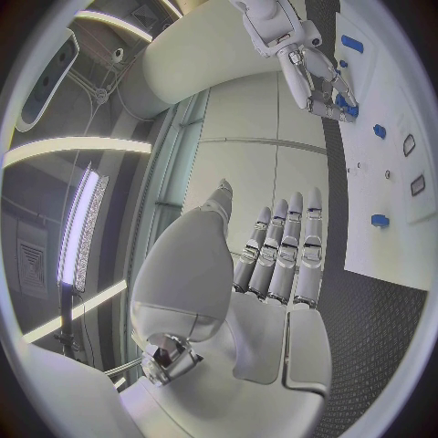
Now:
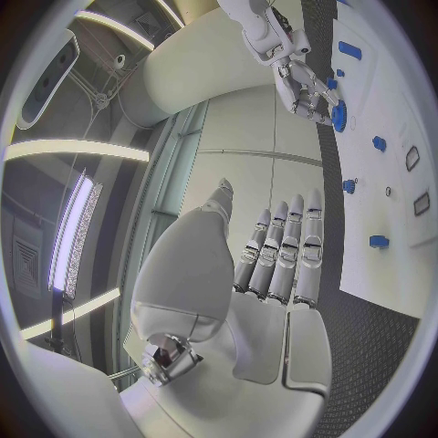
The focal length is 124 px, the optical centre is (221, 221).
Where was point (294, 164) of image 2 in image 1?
[297, 152]
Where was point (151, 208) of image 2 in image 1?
[155, 200]
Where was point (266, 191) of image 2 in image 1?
[270, 179]
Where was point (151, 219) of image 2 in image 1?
[155, 211]
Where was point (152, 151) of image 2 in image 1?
[154, 143]
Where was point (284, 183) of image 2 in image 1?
[287, 171]
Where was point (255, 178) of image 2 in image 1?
[259, 166]
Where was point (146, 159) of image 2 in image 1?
[148, 151]
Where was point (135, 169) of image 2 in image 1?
[137, 161]
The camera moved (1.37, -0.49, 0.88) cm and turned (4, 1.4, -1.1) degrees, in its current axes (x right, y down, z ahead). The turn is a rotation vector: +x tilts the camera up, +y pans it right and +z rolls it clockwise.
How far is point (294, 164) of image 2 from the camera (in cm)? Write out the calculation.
In image 1: (297, 152)
Lens distortion: too large to triangulate
Depth by eye ≈ 98.0 cm
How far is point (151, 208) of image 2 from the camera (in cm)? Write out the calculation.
In image 1: (155, 200)
Lens distortion: too large to triangulate
Depth by eye ≈ 177.3 cm
